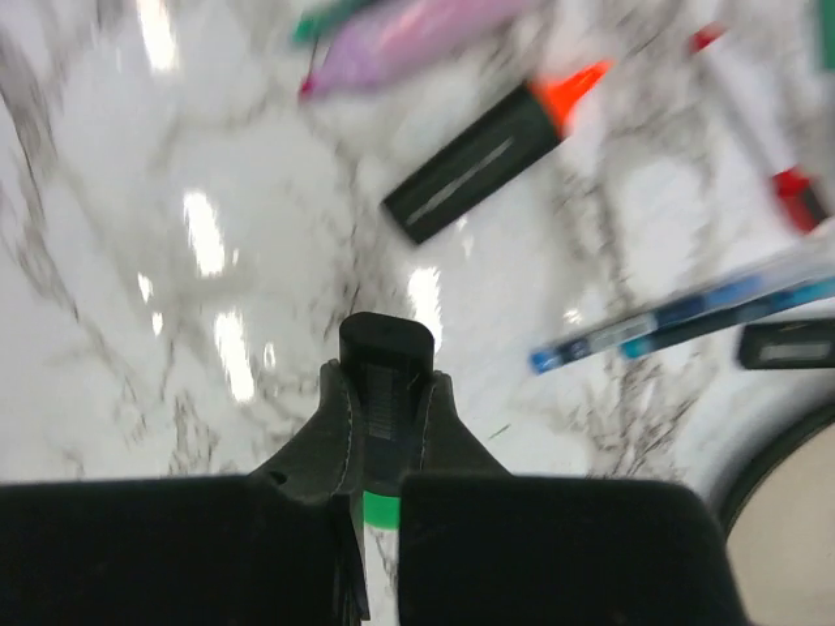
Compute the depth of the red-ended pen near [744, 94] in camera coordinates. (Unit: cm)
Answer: ~20.8 centimetres
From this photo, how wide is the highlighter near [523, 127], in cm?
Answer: ~2.5 centimetres
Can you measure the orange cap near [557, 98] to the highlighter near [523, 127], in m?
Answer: ~0.017 metres
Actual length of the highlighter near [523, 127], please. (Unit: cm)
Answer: ~9.8 centimetres
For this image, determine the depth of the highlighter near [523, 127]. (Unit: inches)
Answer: ~7.4 inches
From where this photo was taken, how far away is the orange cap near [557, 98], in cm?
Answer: ~18.9 centimetres
